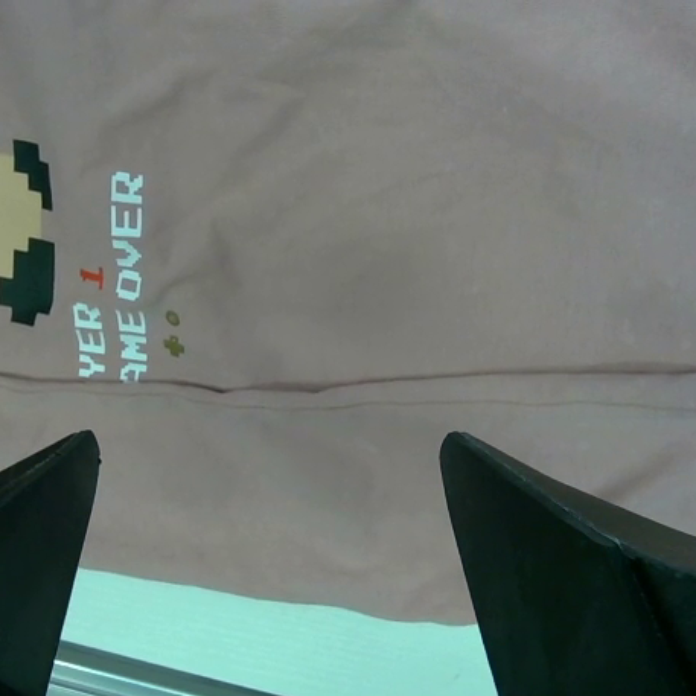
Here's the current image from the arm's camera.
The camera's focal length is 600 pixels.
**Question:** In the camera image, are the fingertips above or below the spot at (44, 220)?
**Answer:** In the camera image, the fingertips are below the spot at (44, 220).

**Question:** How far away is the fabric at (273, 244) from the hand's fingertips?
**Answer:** 13.0 centimeters in a straight line.

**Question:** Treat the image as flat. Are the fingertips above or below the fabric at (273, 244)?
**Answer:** The fingertips appear below the fabric at (273, 244) in the image.

